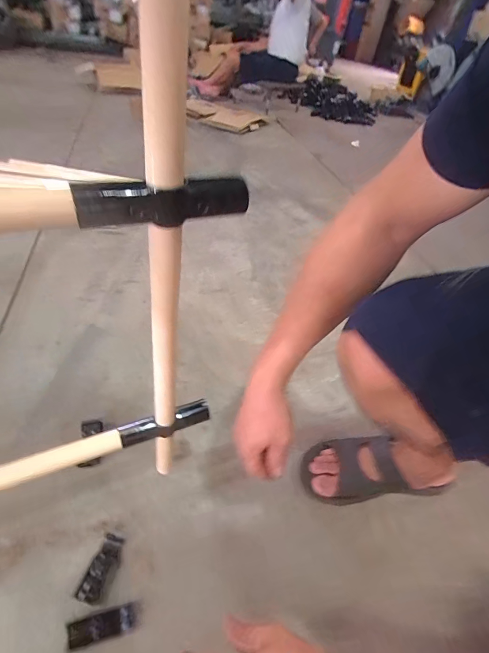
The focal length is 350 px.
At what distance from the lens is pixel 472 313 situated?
347mm

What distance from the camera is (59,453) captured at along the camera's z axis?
0.453 metres

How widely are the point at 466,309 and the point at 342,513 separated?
16.22 inches

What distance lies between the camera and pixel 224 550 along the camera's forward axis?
540mm

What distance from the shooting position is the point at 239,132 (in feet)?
7.071

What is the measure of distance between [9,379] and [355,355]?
28.57 inches

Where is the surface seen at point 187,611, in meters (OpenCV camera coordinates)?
(-0.079, 0.396, 0.480)

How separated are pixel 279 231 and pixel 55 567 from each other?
113.4 cm

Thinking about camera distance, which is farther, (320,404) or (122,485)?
(320,404)

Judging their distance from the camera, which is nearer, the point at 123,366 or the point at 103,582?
the point at 103,582

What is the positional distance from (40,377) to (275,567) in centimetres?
60.4

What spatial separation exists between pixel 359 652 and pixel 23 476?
0.494 m

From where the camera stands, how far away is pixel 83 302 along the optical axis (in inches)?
35.35

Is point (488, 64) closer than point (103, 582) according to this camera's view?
Yes

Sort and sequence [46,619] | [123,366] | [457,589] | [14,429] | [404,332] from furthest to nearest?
1. [123,366]
2. [14,429]
3. [457,589]
4. [46,619]
5. [404,332]

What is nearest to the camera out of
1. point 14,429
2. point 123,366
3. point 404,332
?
point 404,332

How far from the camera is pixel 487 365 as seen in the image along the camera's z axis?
341 mm

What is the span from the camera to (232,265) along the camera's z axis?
1046 millimetres

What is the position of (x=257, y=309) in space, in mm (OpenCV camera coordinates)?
(34, -47, 945)

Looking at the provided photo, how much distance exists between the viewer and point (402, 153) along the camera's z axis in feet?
1.134

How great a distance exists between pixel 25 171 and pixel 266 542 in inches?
66.59

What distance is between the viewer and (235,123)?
219.2 centimetres

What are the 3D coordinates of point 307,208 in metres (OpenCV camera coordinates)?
(0.272, -0.511, 1.493)
